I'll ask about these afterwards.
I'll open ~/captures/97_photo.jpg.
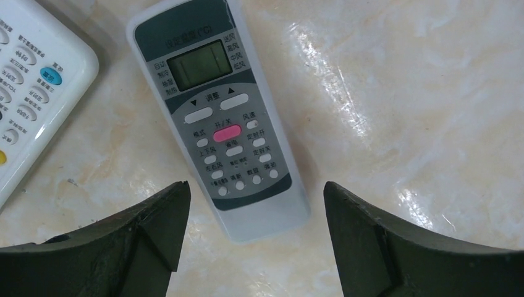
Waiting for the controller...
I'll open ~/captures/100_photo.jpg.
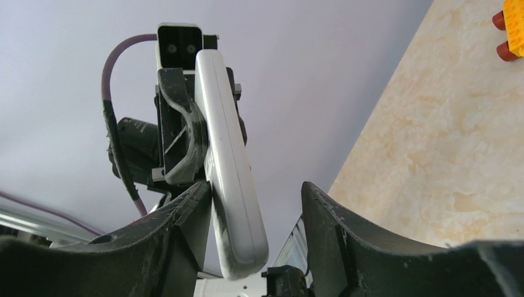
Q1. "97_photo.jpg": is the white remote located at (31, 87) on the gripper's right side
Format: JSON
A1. {"answer": false}

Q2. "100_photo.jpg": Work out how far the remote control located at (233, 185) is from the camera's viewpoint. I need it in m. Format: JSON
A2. {"answer_m": 0.123}

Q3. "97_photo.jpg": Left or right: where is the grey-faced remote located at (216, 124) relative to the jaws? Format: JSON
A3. {"answer": "left"}

